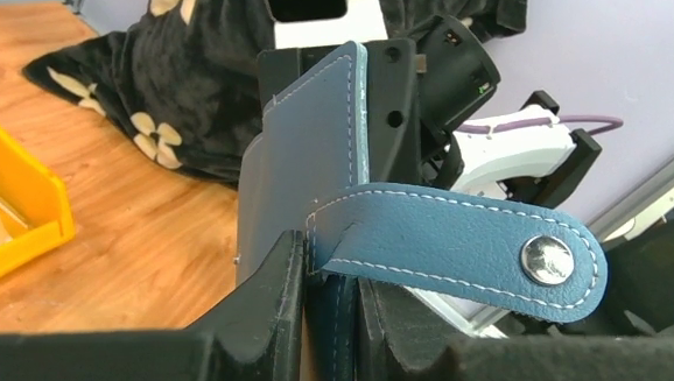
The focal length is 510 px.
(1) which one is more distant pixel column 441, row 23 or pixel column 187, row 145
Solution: pixel column 187, row 145
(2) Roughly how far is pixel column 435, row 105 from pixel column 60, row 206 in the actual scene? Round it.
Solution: 17 inches
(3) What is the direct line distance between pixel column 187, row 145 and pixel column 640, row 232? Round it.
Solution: 109 inches
